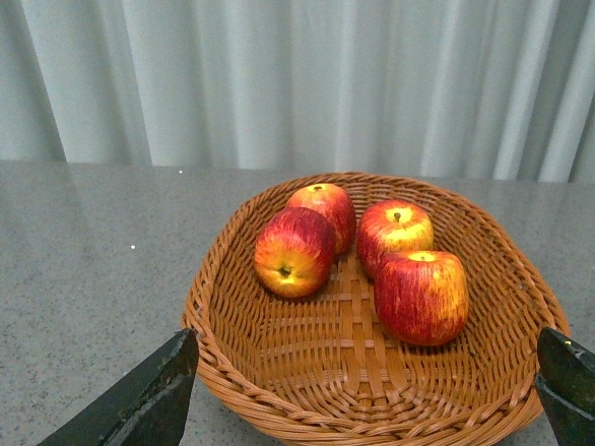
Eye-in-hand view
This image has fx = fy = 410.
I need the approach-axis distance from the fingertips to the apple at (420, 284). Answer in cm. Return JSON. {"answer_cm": 13.9}
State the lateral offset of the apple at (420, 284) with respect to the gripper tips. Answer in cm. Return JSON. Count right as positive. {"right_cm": 5.4}
